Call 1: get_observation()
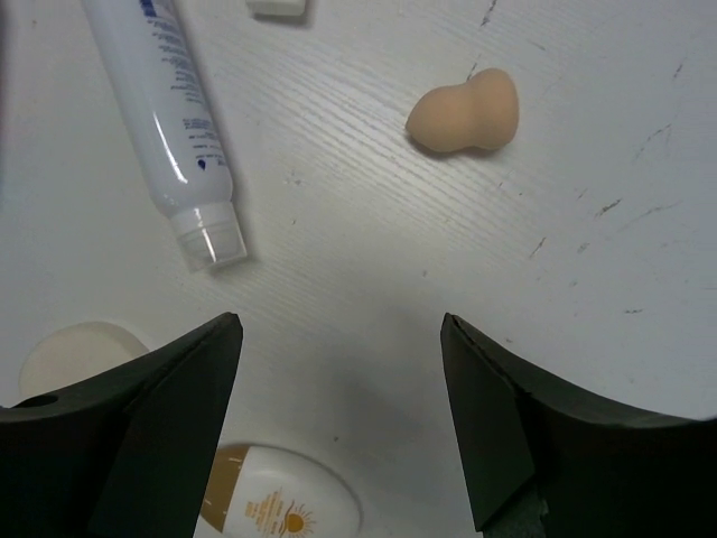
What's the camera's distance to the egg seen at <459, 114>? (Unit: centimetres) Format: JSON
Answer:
{"answer_cm": 21.4}
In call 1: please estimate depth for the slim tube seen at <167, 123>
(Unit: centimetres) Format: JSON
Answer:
{"answer_cm": 21.9}
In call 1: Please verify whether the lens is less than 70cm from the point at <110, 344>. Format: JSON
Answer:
{"answer": true}
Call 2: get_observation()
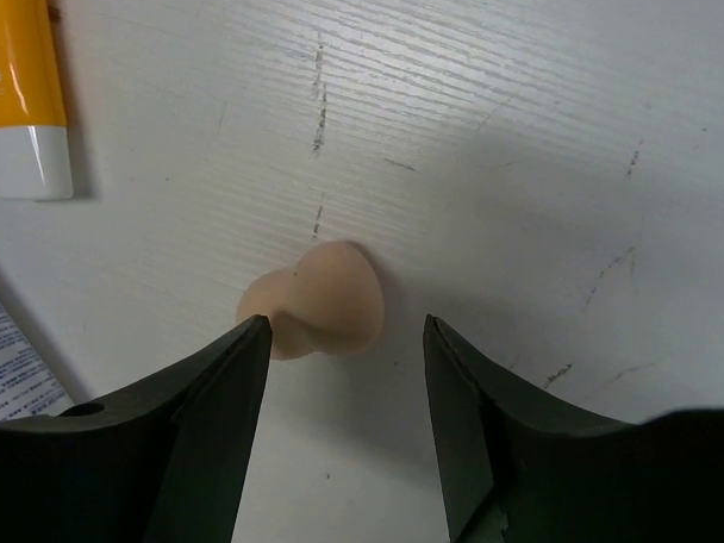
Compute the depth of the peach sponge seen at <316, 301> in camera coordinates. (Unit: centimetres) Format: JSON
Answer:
{"answer_cm": 14.7}
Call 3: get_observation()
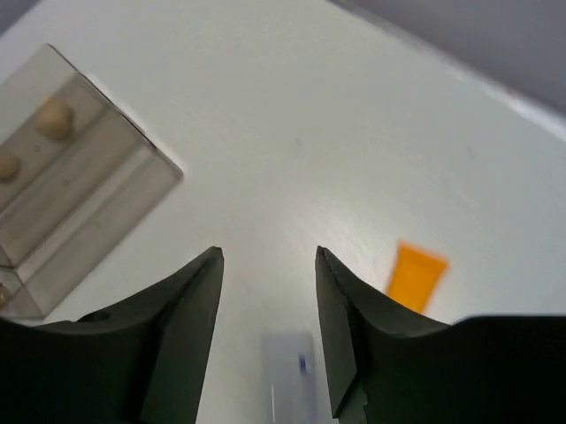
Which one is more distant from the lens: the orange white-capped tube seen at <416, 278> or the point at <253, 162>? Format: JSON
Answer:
{"answer": "point at <253, 162>"}
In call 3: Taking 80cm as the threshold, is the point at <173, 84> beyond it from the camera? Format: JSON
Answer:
{"answer": false}
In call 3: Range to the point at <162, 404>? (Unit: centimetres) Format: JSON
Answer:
{"answer_cm": 7.9}
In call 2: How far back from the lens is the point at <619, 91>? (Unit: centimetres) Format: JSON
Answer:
{"answer_cm": 14.5}
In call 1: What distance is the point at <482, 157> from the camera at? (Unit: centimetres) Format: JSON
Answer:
{"answer_cm": 24.5}
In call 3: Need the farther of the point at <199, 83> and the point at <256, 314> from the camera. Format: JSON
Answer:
{"answer": "point at <199, 83>"}
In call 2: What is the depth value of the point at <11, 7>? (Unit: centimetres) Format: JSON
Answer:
{"answer_cm": 16.1}
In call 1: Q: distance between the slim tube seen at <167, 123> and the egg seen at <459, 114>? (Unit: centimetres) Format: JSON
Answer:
{"answer_cm": 14.6}
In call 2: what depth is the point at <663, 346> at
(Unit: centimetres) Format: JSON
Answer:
{"answer_cm": 16.4}
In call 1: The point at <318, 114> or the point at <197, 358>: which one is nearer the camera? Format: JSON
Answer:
{"answer": "point at <197, 358>"}
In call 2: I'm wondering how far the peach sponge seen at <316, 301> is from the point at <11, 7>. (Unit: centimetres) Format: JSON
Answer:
{"answer_cm": 14.7}
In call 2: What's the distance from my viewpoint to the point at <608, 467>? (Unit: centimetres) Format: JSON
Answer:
{"answer_cm": 4.3}
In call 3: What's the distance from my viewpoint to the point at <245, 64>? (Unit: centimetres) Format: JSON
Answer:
{"answer_cm": 43.4}
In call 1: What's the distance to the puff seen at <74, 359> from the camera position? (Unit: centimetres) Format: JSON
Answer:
{"answer_cm": 27.2}
